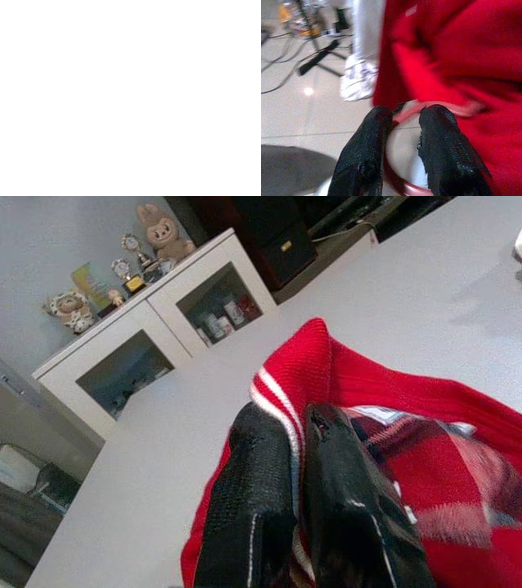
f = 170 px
is the spot at 464,140 behind the spot at 347,74 depth-wise
Yes or no? No.
Find the distance between the spot at 269,136 and the camera. Answer in cm. Number only. 83.3
I'd like the distance from the camera to the spot at 306,98. Answer in cm. Number only. 97.4
Work out how far the spot at 364,127 is from the camera's viewpoint. Answer in cm. Number only. 7.3
What's the distance to the spot at 295,126 from the camera position (cm)? Number only. 87.6
Looking at this photo, what's the depth of the spot at 285,126 (cm)? Number only. 86.7
